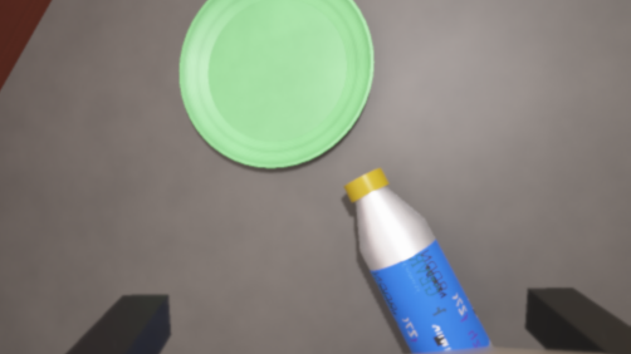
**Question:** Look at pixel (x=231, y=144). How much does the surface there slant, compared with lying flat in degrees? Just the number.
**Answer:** 25

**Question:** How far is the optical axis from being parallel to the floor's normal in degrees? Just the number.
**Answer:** 11

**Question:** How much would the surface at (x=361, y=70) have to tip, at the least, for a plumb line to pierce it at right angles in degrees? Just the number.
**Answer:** 25

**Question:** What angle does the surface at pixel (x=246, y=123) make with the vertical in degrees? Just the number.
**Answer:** 90

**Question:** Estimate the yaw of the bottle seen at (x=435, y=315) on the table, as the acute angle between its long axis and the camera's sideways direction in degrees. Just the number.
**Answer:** 63

